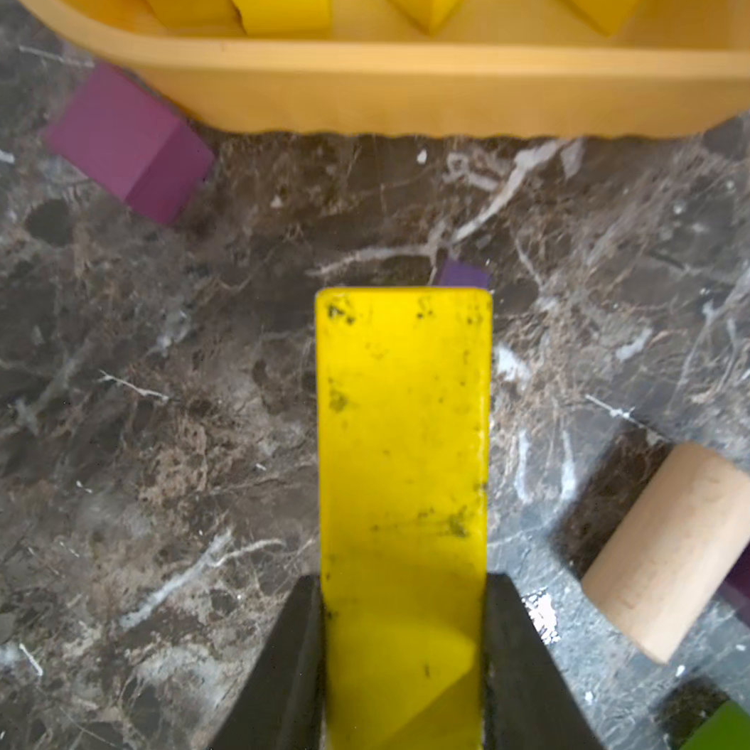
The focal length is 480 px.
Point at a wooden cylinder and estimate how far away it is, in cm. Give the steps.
Position in the image: (656, 574)
Edges: (619, 628), (732, 464)
Apparent size = sqrt((732 - 619)**2 + (628 - 464)**2) = 199 px
Actual size ~ 5.8 cm
Depth = focal length * actual size / apparent size = 480 * 5.8 / 199 = 14.0 cm
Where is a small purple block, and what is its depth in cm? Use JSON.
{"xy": [120, 133], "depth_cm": 14.1}
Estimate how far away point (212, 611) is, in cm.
16.7
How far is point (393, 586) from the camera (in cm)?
8.3
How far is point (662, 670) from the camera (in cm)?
17.3
